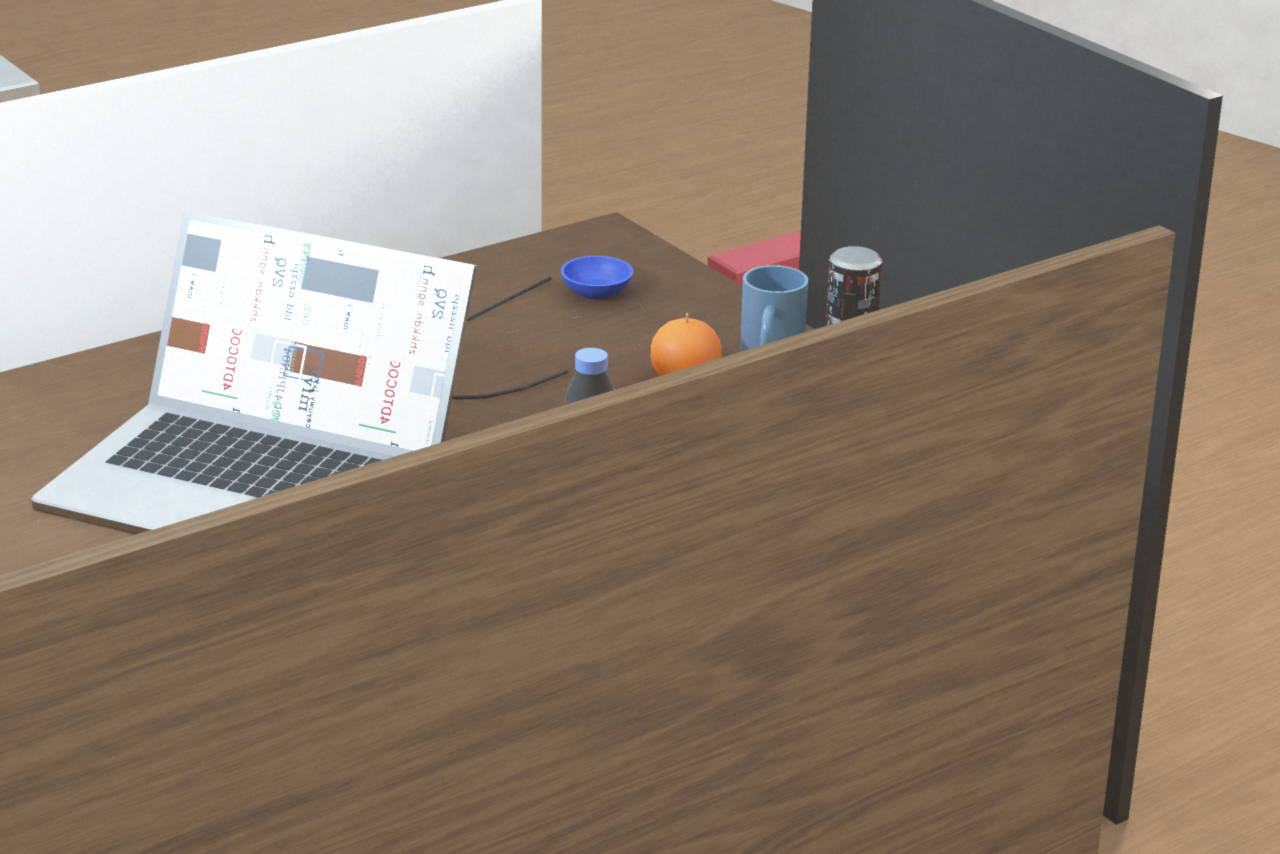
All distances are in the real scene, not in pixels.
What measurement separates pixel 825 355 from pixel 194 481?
0.669 metres

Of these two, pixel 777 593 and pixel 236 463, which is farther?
pixel 236 463

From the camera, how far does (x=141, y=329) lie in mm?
2959

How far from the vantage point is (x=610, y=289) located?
282.2 cm

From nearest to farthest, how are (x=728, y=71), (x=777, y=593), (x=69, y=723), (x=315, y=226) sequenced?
(x=69, y=723)
(x=777, y=593)
(x=315, y=226)
(x=728, y=71)

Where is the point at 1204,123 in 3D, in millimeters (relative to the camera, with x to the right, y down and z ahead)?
(575, -309, 2635)

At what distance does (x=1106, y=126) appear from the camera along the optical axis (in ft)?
9.038

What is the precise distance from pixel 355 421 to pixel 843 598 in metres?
0.545

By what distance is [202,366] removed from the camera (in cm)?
256.7

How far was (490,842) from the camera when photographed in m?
2.117

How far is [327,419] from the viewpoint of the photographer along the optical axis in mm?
2520

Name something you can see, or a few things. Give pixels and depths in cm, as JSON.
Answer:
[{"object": "mug", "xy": [772, 305], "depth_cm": 263.3}]

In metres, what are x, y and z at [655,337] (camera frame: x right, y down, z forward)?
(0.016, -0.092, 2.647)

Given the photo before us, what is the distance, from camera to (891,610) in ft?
7.525

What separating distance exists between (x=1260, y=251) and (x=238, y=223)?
8.073ft

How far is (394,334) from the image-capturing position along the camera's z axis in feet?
8.198

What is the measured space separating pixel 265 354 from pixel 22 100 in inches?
18.37

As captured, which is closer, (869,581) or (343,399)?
(869,581)
